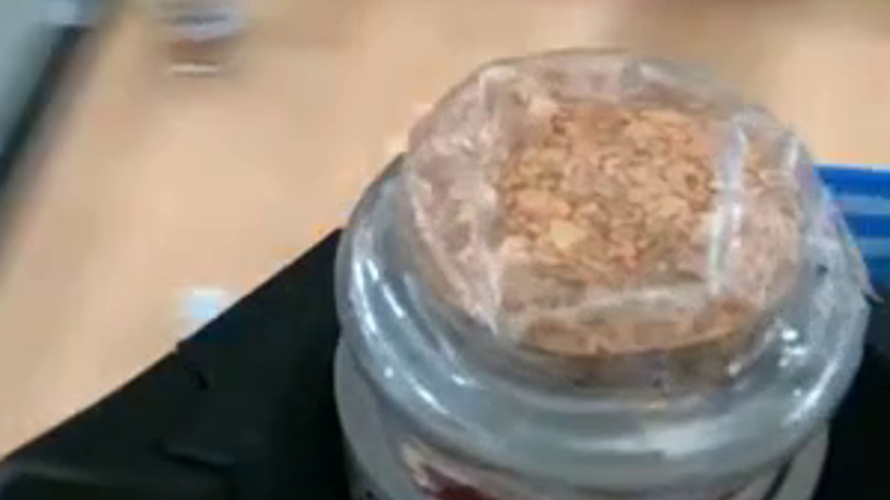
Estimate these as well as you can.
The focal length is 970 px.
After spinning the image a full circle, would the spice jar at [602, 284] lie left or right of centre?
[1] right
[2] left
1

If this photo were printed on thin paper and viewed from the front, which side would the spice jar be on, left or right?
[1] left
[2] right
2

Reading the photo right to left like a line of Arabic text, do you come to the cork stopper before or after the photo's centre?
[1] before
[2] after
1

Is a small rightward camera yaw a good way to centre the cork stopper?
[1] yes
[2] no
1

